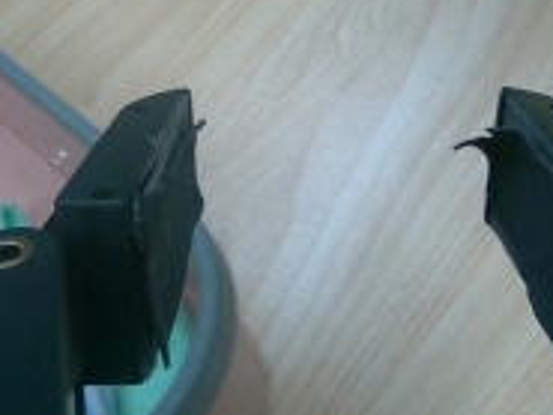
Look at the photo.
Question: The spot at pixel column 381, row 243 — depth?
Answer: around 23.6 cm

Question: Is the spot at pixel column 222, row 13 nearer to the camera than the spot at pixel column 500, row 317, or the other way round?
Answer: the spot at pixel column 500, row 317

Question: what is distance of the spot at pixel column 330, row 132 to the camera
Answer: around 26.2 cm

Question: Quick one: depth of the spot at pixel column 249, row 192?
Answer: around 25.8 cm

Question: what is distance between the spot at pixel column 500, row 317 and the spot at pixel column 381, row 243
Answer: around 4.8 cm

Question: Let me know the depth of the spot at pixel column 40, row 285.
Answer: around 7.1 cm

